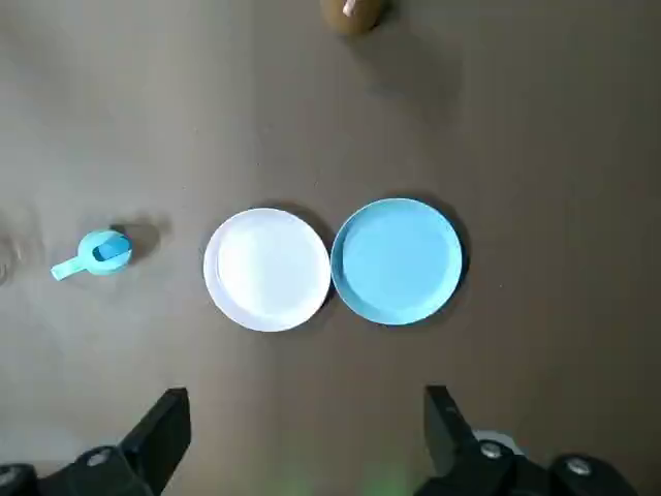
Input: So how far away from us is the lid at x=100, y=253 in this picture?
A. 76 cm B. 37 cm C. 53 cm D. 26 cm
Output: C. 53 cm
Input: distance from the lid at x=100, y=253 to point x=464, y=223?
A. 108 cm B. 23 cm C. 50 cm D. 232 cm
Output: C. 50 cm
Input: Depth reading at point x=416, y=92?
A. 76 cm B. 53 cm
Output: B. 53 cm
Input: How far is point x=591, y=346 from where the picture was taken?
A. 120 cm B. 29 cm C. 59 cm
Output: C. 59 cm
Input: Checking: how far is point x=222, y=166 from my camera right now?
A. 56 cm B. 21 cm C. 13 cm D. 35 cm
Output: A. 56 cm
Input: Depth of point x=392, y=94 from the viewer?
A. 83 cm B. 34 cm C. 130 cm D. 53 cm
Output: D. 53 cm
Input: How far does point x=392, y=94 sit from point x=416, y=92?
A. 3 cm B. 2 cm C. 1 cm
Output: A. 3 cm
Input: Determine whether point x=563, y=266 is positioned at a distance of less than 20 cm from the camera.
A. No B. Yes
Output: A. No
